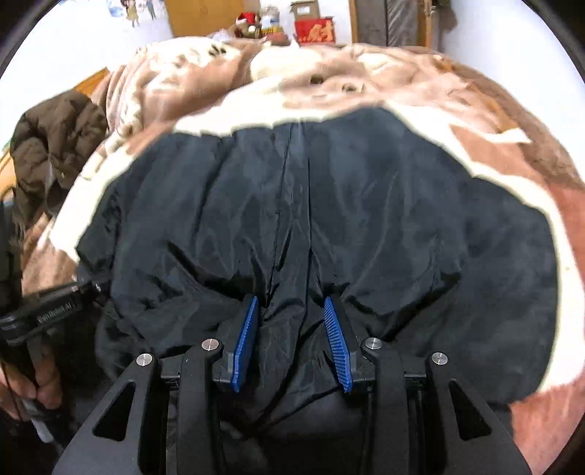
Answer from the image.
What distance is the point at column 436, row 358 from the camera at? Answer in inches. 2.4 inches.
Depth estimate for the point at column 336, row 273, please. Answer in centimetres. 11.7 centimetres.
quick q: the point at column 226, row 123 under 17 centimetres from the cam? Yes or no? No.
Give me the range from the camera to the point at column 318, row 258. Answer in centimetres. 12.1 centimetres.
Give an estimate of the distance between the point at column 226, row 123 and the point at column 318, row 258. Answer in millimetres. 344 millimetres.
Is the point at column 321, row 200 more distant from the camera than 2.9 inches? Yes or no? Yes.
